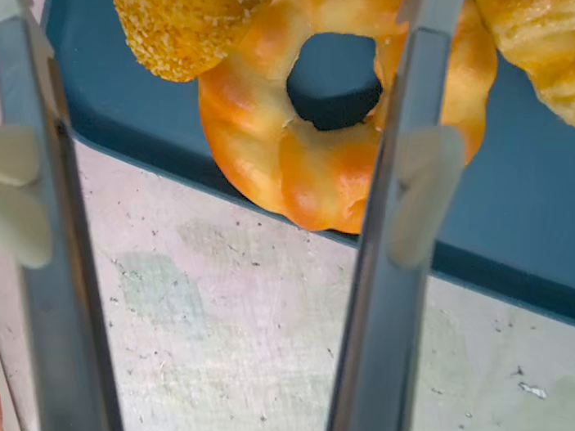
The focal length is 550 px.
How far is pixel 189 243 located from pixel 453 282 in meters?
0.109

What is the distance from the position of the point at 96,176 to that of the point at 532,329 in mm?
195

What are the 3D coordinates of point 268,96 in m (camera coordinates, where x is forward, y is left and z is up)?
(0.199, 0.007, 0.041)

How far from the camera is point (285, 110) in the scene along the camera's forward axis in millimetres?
204

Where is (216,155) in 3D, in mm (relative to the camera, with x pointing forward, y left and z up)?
(207, 28, 21)

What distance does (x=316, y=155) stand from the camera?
0.205 m

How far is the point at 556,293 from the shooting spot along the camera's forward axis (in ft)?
0.803

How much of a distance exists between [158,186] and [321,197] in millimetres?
76

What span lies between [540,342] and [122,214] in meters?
0.184

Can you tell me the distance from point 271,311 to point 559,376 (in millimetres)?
122

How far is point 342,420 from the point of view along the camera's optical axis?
77 mm

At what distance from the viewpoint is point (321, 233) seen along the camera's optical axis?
0.794 ft

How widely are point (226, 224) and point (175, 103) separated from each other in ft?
0.178

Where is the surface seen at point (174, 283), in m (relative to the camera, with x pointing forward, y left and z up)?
(0.251, 0.052, -0.028)

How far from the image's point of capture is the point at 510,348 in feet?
0.840

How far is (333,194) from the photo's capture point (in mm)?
207

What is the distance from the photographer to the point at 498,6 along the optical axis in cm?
18.9

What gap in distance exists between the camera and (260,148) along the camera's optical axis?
0.663 ft
